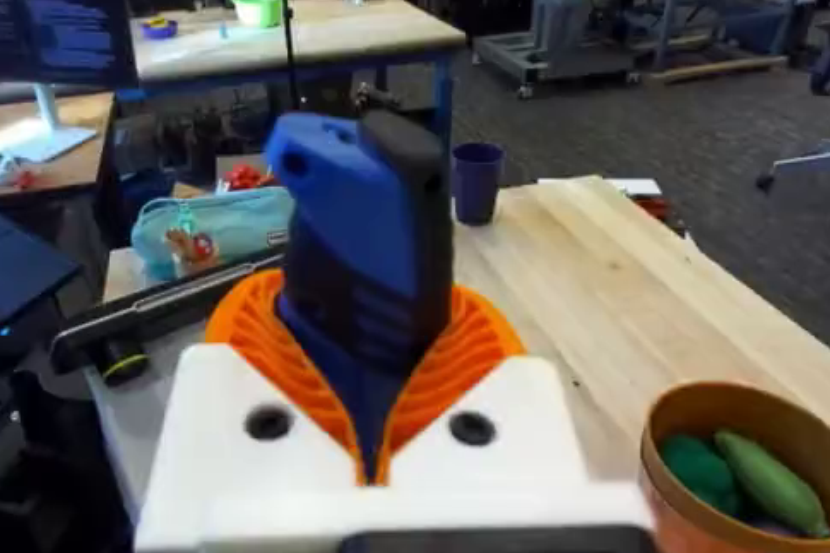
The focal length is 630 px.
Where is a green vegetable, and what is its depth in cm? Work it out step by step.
Pixel: (745, 476)
Endpoints: (756, 503), (786, 466)
Size in pixels = sqrt((786 - 756)^2 + (503 - 466)^2) = 48 px
Actual size ≈ 3.4 cm
Distance from the camera = focal length * actual size / size in pixels = 630 * 3.4 / 48 = 44.6 cm
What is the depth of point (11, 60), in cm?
118.3
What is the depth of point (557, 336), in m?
0.71
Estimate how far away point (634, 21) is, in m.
3.93
